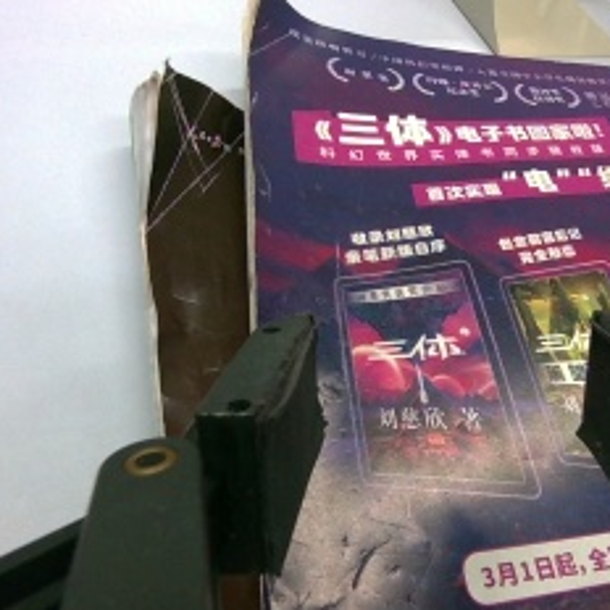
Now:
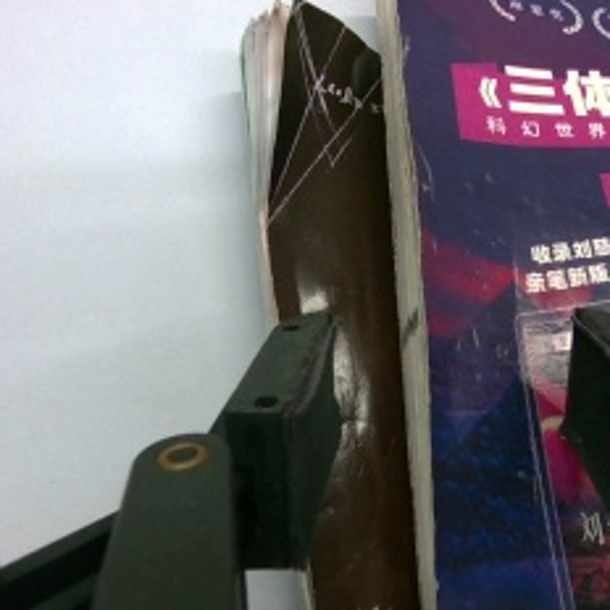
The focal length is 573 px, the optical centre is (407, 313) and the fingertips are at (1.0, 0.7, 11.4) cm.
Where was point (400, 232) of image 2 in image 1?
[248, 228]
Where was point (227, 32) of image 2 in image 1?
[124, 104]
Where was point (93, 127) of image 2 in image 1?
[10, 175]
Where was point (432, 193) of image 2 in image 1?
[269, 196]
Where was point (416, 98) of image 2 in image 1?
[260, 134]
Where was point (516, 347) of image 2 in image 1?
[334, 299]
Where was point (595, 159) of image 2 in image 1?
[408, 174]
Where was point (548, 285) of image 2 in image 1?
[363, 258]
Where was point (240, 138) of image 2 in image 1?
[131, 177]
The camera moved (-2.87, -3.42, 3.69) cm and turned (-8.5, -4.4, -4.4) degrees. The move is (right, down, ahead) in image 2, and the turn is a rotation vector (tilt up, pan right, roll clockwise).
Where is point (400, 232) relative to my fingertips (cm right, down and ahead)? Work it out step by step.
In image 1: (248, 228)
Lens distortion: small
Corrected for the turn = (248, 228) rotated by (8.5, 4.4, 4.4) degrees = (300, 130)
Parallax in y = 130 − 232 = -102 px
Pixels from centre = 130 − 313 = -183 px
Depth = (focal length × move down − pixels from centre × move ahead) / parallax = (573 × (-3.42) − (-183) × 3.69) / (-102) = (-1959.66 − (-675.27)) / (-102) = -1284.39 / (-102) = 12.6 cm
Right of the camera = (x − centre x) × depth / focal length = (400 − 407) × 12.6 / 573 = -0.2 cm
Down from the camera = (y − centre y) × depth / focal length = (232 − 313) × 12.6 / 573 = -1.8 cm
Offset = (right, down, depth) − fingertips = (-0.2, -1.8, 12.6) − (1.0, 0.7, 11.4) = (-1.2, -2.5, 1.2) cm
Between the fingers? no
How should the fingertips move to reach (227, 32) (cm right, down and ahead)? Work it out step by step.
In image 1: (124, 104)
Lens distortion: small
Corrected for the turn = (124, 104) rotated by (8.5, 4.4, 4.4) degrees = (180, -10)
Parallax in x = 180 − 227 = -47 px
Pixels from centre = 180 − 407 = -227 px
Depth = (focal length × move right − pixels from centre × move ahead) / parallax = (573 × (-2.87) − (-227) × 3.69) / (-47) = (-1644.51 − (-837.63)) / (-47) = -806.88 / (-47) = 17.2 cm
Right of the camera = (x − centre x) × depth / focal length = (227 − 407) × 17.2 / 573 = -5.4 cm
Down from the camera = (y − centre y) × depth / focal length = (32 − 313) × 17.2 / 573 = -8.4 cm
Offset = (right, down, depth) − fingertips = (-5.4, -8.4, 17.2) − (1.0, 0.7, 11.4) = (-6.4, -9.1, 5.8) cm
Between the fingers? no
